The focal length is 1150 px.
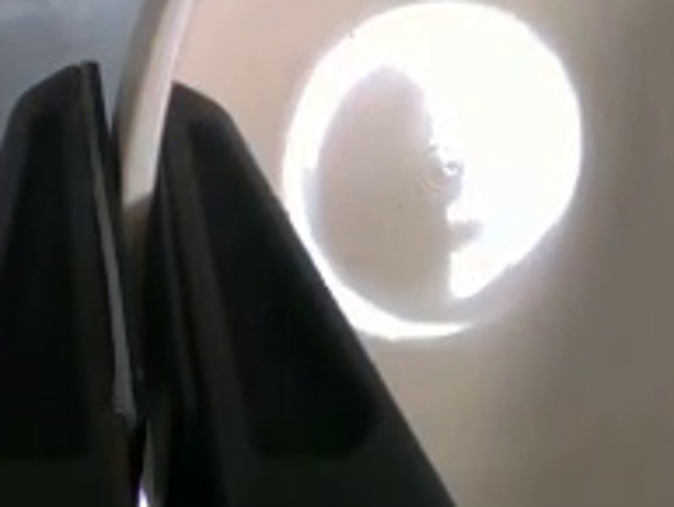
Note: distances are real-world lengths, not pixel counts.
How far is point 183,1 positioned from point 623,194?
0.342 ft

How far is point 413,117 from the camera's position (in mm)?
177

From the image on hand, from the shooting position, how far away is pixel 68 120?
10.5cm

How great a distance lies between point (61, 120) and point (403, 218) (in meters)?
0.082

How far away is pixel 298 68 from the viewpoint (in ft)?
0.536

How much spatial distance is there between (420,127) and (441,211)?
0.013 metres

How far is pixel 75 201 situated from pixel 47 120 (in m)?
0.013

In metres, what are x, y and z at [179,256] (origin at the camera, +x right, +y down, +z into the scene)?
(-0.013, 0.000, 0.095)

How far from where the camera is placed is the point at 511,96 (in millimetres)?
183

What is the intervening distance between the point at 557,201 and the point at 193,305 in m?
0.110

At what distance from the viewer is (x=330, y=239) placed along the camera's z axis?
0.173m

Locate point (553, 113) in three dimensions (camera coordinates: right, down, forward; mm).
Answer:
(32, -22, 187)

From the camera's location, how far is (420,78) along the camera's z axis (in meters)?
0.176

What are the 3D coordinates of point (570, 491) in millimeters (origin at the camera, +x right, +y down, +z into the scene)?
(33, 34, 183)

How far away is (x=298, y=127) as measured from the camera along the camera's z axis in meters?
0.167

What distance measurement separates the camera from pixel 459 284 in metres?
0.185

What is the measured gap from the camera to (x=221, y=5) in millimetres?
138
